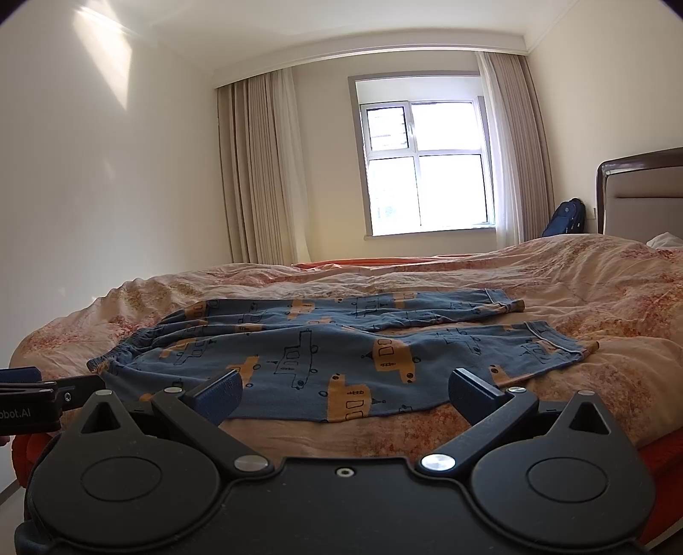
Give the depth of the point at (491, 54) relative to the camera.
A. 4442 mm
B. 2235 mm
B
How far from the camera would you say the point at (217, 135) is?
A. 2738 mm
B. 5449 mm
A
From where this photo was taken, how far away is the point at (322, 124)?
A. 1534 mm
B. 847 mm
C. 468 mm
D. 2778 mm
D
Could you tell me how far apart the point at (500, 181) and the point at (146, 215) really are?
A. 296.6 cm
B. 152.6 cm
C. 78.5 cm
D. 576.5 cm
A
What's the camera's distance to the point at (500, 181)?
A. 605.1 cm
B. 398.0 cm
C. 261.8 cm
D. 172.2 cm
C
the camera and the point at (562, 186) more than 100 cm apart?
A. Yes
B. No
A
